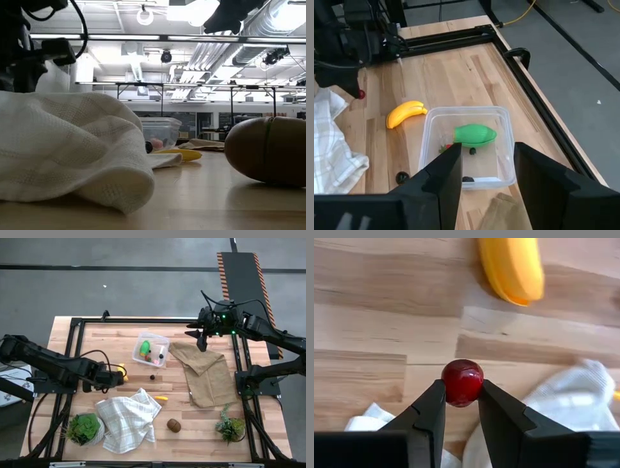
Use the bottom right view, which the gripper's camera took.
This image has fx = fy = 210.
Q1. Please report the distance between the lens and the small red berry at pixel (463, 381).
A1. ~9.6 cm.

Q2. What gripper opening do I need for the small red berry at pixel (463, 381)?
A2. ~1.8 cm.

